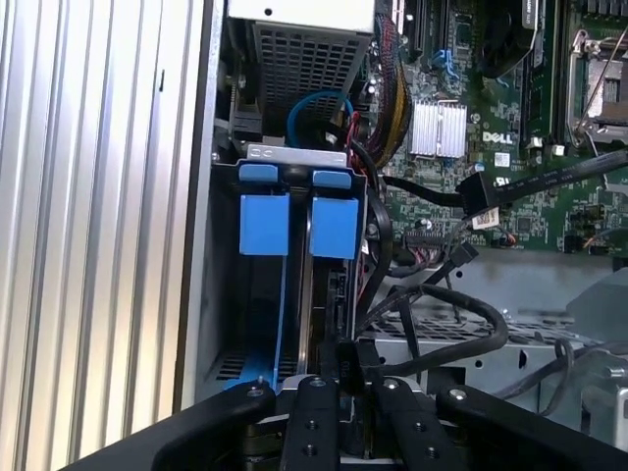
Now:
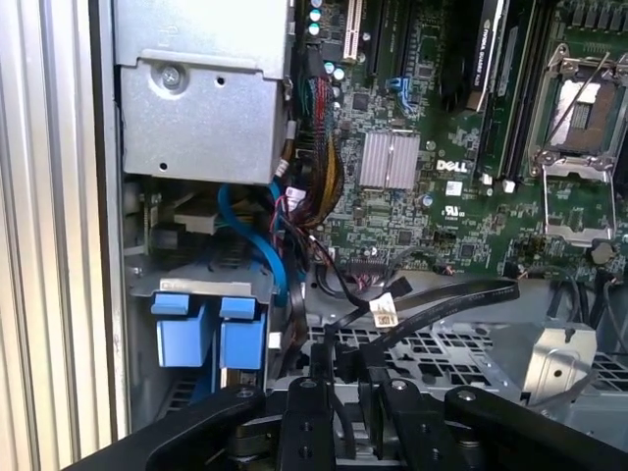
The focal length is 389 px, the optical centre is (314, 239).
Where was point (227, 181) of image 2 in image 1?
[326, 31]
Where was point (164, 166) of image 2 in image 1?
[269, 12]
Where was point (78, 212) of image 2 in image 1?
[119, 191]
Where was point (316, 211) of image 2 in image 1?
[384, 144]
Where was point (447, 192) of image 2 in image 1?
[496, 163]
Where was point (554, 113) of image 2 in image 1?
[586, 88]
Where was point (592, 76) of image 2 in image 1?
[613, 54]
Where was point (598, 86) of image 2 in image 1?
[621, 65]
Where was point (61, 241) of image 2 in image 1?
[96, 223]
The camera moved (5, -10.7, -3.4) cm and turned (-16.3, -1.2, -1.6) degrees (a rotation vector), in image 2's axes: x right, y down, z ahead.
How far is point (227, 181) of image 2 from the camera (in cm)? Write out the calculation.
Same point in image 1: (326, 31)
Lens distortion: small
Corrected for the turn = (326, 31) rotated by (16.3, 1.2, 1.6) degrees = (347, -142)
Parallax in y = -142 − 181 = -323 px
Pixels from centre = -142 − 239 = -381 px
Depth = (focal length × move down − pixels from centre × move ahead) / parallax = (389 × (-10.7) − (-381) × (-3.4)) / (-323) = (-4162.3 − 1295.4) / (-323) = -5457.7 / (-323) = 16.9 cm
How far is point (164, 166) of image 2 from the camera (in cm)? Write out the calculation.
Same point in image 1: (269, 12)
Lens distortion: small
Corrected for the turn = (269, 12) rotated by (16.3, 1.2, 1.6) degrees = (277, -172)
Parallax in y = -172 − 166 = -338 px
Pixels from centre = -172 − 239 = -411 px
Depth = (focal length × move down − pixels from centre × move ahead) / parallax = (389 × (-10.7) − (-411) × (-3.4)) / (-338) = (-4162.3 − 1397.4) / (-338) = -5559.7 / (-338) = 16.4 cm
